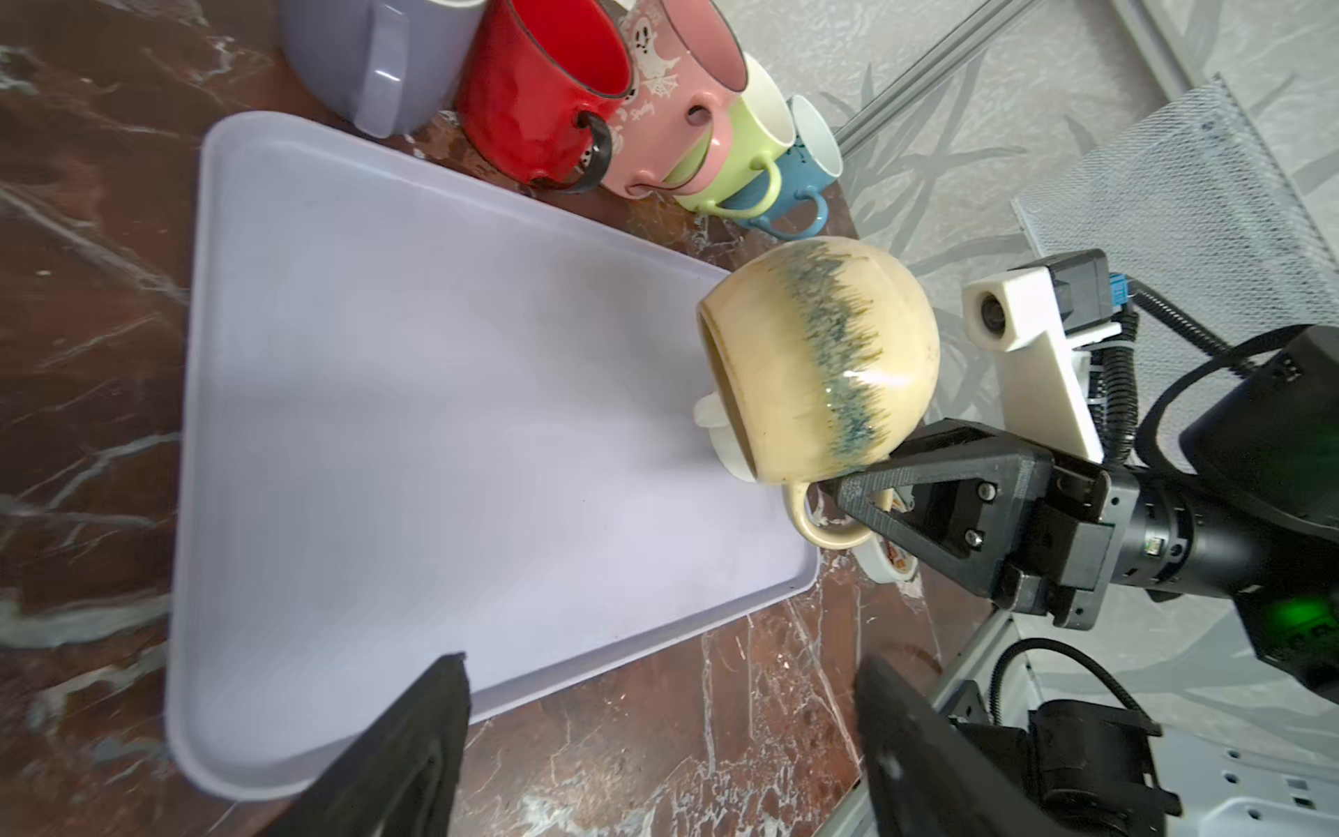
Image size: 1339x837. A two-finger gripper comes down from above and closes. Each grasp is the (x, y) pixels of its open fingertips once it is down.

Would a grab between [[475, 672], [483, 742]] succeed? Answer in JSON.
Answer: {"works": false, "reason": "off_balance"}

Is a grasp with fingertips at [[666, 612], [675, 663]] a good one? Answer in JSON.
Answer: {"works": true}

